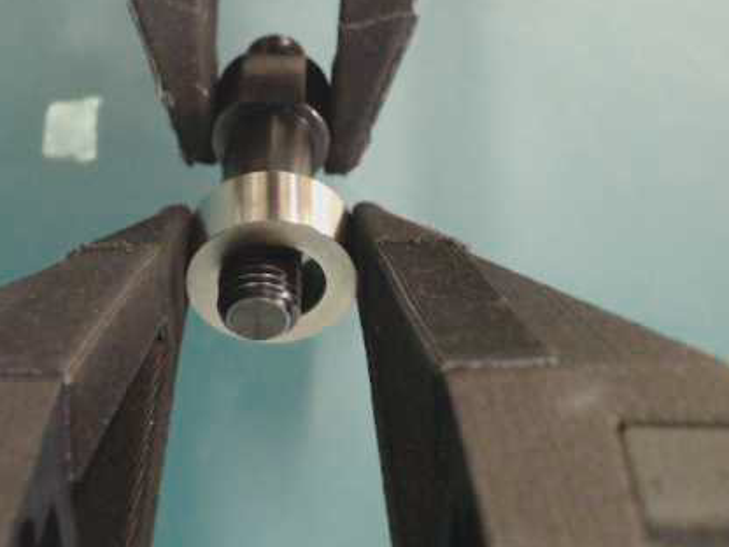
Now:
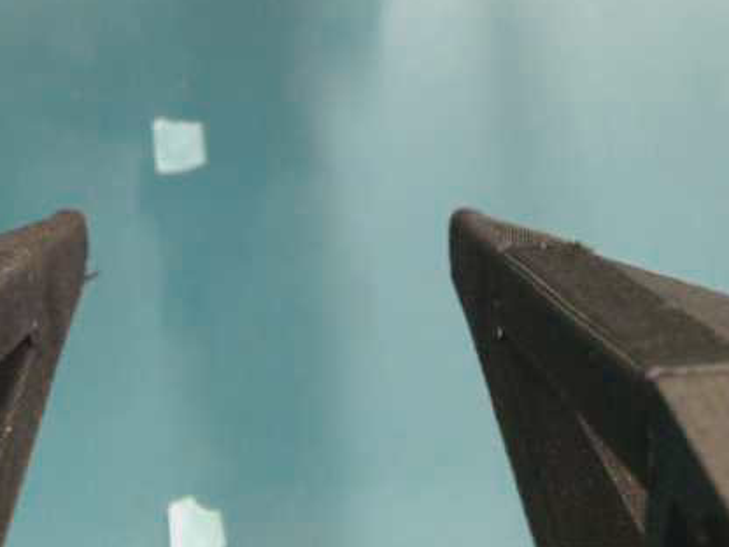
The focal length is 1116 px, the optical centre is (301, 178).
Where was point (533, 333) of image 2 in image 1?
on the gripper
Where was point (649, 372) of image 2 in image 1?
on the gripper
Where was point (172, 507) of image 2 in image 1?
out of view
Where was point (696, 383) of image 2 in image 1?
on the gripper
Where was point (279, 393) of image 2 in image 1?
out of view
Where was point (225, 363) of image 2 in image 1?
out of view
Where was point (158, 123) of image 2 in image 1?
hidden
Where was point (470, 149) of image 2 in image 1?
out of view
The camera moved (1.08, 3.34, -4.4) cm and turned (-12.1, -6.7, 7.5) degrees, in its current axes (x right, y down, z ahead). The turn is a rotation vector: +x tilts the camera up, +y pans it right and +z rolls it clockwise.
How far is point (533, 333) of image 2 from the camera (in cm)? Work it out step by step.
Same point in image 1: it moves with the camera, so can't triangulate
Depth ≈ 11.4 cm
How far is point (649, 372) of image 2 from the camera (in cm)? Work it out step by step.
Same point in image 1: it moves with the camera, so can't triangulate
Depth ≈ 8.4 cm
